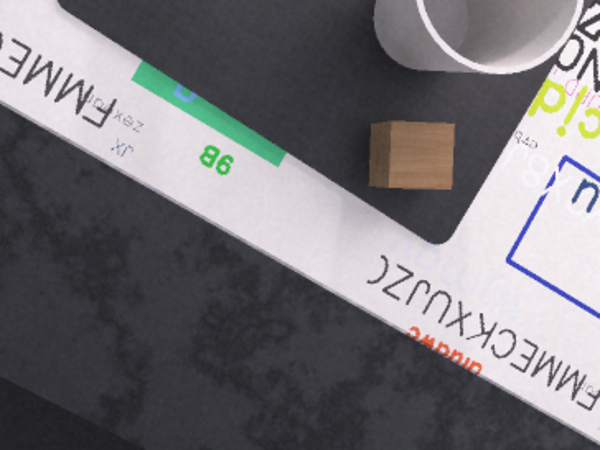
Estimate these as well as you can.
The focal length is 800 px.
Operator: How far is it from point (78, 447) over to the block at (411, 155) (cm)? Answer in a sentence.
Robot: Measured in 3D, the distance from point (78, 447) to the block at (411, 155) is 72.8 centimeters.
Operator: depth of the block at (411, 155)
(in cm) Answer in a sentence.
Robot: Along the camera's viewing axis, the block at (411, 155) is 46.1 centimeters out.
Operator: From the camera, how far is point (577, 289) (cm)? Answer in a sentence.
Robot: Point (577, 289) appears at a camera distance of 53.5 centimeters.
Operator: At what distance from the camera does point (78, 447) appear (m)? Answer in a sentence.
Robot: Measured from the camera, point (78, 447) is 1.015 meters away.
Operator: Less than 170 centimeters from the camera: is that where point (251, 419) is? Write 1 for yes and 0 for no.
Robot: 1
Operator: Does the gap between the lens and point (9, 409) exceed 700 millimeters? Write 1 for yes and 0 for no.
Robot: 1
